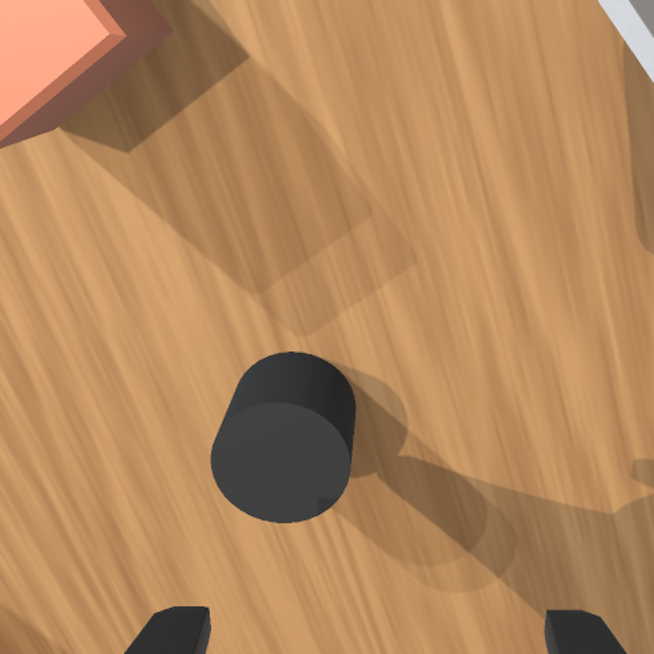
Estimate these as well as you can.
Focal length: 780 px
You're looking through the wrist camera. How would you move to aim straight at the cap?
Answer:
1.7 cm left and 0.7 cm up.
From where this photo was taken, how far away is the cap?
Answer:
13.9 cm.
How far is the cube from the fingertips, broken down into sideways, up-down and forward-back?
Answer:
4.7 cm left, 7.1 cm up and 3.2 cm forward.
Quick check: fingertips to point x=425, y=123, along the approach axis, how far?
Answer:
6.0 cm.
